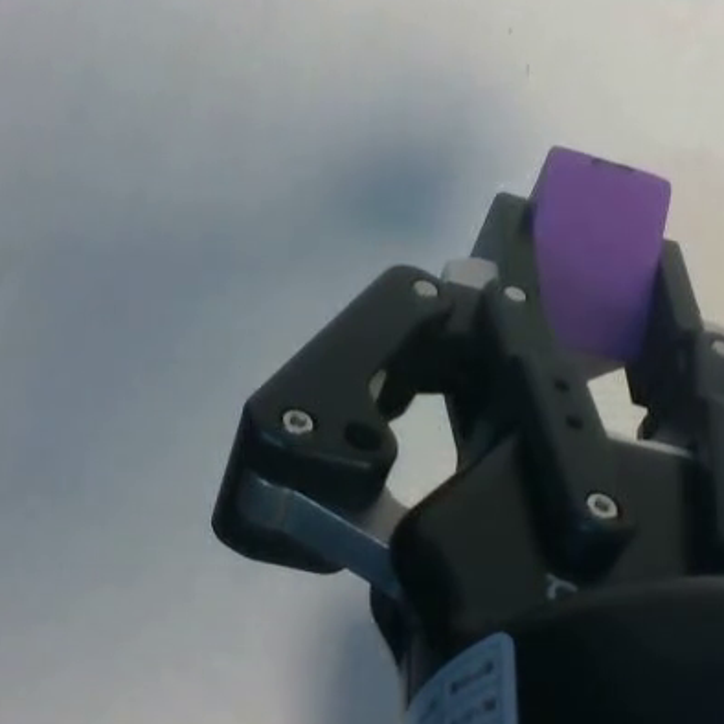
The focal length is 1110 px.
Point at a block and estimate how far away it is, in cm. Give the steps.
Location: (599, 248)
Edge pixels: (534, 245), (657, 268)
Span in pixels = sqrt((657 - 534)**2 + (268 - 245)**2) = 125 px
True span ~ 2.4 cm
Distance = focal length * true span / span in pixels = 1110 * 2.4 / 125 = 21.3 cm
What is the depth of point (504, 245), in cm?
20.2
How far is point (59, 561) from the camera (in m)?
0.413
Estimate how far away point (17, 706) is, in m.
0.464
